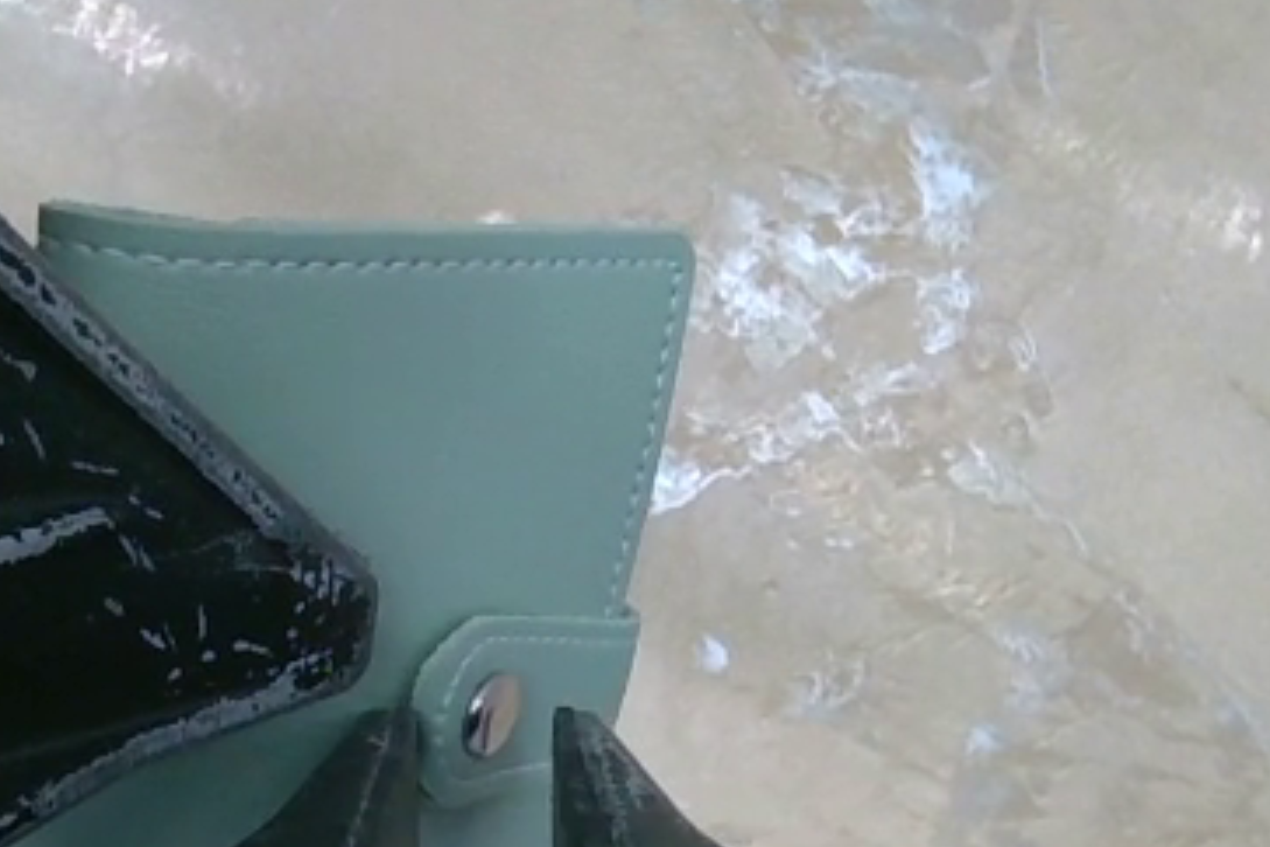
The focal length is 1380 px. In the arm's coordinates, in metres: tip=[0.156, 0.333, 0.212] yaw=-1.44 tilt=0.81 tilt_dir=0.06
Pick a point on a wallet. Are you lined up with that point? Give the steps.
Wallet: at (453, 390)
Going straight down, the gripper lands at: (485, 737)
Offset right in the image ≈ -0.003 m
Offset up in the image ≈ 0.038 m
Image right, in the arm's axes = (cos(yaw), sin(yaw)) = (cos(-1.44), sin(-1.44)) = (0.130, -0.991)
Image up, in the arm's axes = (-sin(yaw), cos(yaw)) = (0.991, 0.130)
Move = offset right × image right + offset up × image up = -0.003 × (0.130, -0.991) + 0.038 × (0.991, 0.130) = (0.037, 0.008) m
Goal = tip + move = (0.156, 0.333) + (0.037, 0.008) = (0.193, 0.341) m
Distance to move = √(0.037² + 0.008²) = 0.038 m
Lined up (within 0.02 m)? 0.038 ≥ 0.02, so no
